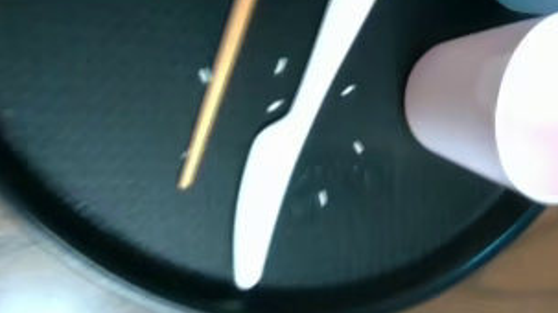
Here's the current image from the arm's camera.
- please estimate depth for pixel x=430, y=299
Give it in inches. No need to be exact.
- 12 inches
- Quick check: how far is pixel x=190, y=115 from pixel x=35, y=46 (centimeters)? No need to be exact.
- 6 centimeters
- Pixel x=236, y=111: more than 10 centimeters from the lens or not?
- yes
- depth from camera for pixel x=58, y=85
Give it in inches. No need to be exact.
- 10 inches
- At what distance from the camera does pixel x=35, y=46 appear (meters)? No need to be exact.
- 0.24 meters
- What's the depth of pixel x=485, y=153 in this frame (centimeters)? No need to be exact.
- 24 centimeters
